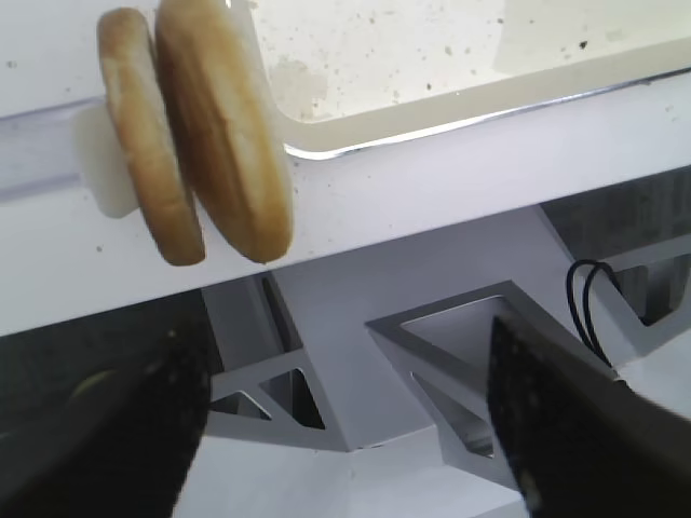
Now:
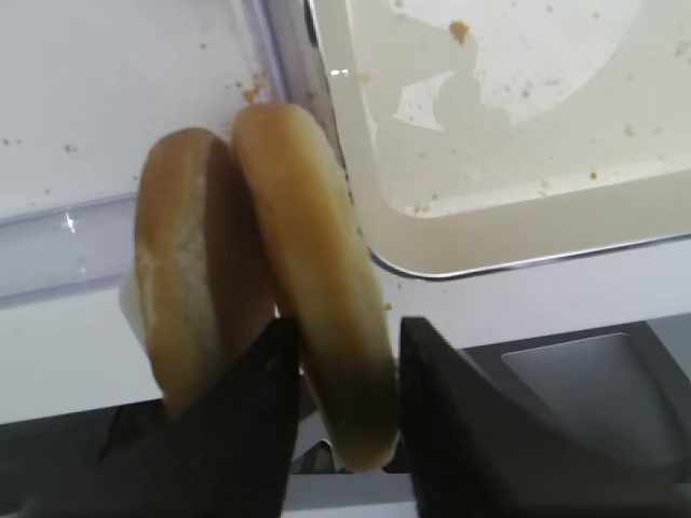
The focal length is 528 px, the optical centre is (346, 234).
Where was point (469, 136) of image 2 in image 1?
[336, 53]
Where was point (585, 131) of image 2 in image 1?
[418, 50]
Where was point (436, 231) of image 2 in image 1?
[319, 131]
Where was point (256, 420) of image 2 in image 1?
on the gripper
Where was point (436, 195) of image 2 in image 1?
[317, 103]
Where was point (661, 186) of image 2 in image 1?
[475, 92]
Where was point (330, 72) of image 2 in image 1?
out of view
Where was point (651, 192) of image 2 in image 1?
[469, 96]
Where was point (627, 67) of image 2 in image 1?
[438, 1]
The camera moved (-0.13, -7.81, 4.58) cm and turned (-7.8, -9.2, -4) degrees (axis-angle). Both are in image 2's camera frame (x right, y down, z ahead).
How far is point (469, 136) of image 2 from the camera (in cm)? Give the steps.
Same point in image 1: (336, 53)
Lens distortion: small
Without the rotation = (336, 53) rotated by (7.8, 9.2, 4) degrees = (440, -32)
Parallax in y = -32 − 136 = -168 px
Pixels from centre = -32 − 234 = -266 px
Depth = (focal length × move down − pixels from centre × move ahead) ÷ parallax = (528 × (-7.81) − (-266) × 4.58) ÷ (-168) = (-4123.68 − (-1218.28)) ÷ (-168) = -2905.4 ÷ (-168) = 17.3 cm
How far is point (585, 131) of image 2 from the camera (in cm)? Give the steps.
Same point in image 1: (418, 50)
Lens distortion: small
Without the rotation = (418, 50) rotated by (7.8, 9.2, 4) degrees = (531, -35)
Parallax in y = -35 − 131 = -166 px
Pixels from centre = -35 − 234 = -269 px
Depth = (focal length × move down − pixels from centre × move ahead) ÷ parallax = (528 × (-7.81) − (-269) × 4.58) ÷ (-166) = (-4123.68 − (-1232.02)) ÷ (-166) = -2891.66 ÷ (-166) = 17.4 cm
